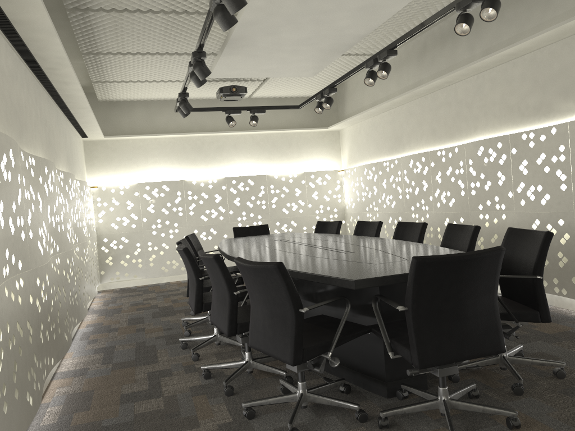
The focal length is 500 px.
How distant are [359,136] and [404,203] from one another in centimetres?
158

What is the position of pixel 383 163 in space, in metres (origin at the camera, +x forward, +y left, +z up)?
(6.33, -1.22, 0.66)

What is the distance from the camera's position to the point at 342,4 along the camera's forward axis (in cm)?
298

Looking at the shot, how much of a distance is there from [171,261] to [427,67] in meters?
4.10

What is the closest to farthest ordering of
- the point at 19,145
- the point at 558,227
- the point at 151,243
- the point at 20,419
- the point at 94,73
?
1. the point at 20,419
2. the point at 19,145
3. the point at 558,227
4. the point at 94,73
5. the point at 151,243

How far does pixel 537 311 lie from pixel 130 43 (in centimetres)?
381

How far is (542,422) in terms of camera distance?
2.07 meters

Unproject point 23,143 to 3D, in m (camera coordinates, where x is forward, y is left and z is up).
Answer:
(2.98, 1.58, 0.43)

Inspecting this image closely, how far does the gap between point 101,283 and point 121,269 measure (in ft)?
1.00

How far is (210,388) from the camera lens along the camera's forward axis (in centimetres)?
278

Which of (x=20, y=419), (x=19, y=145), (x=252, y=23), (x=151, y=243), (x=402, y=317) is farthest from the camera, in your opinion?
(x=151, y=243)

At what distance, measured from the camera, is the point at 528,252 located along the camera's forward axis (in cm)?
256

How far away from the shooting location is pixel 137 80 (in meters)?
5.69

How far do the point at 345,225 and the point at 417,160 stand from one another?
90.4 inches

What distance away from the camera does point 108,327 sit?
4.48m

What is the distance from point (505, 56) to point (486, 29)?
1.80ft

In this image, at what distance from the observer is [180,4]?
363 centimetres

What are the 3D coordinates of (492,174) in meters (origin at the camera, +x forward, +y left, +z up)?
(4.40, -1.81, 0.36)

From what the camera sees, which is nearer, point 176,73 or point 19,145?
point 19,145

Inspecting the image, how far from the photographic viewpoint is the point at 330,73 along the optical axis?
6000 millimetres

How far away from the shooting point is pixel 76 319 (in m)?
4.19

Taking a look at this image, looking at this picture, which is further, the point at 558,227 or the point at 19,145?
the point at 558,227

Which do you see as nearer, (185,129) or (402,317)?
(402,317)
